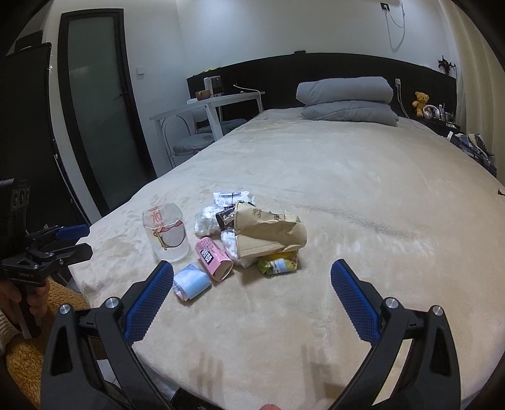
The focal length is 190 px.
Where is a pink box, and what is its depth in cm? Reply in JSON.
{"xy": [212, 258], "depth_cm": 24.4}
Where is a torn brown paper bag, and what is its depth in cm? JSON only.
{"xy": [267, 230], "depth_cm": 22.1}
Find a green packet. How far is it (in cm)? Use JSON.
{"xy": [278, 264], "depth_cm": 23.5}
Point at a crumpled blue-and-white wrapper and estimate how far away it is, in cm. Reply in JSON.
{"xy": [191, 281], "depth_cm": 22.7}
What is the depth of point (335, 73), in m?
1.346
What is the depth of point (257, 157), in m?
0.603
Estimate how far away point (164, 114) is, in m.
1.148
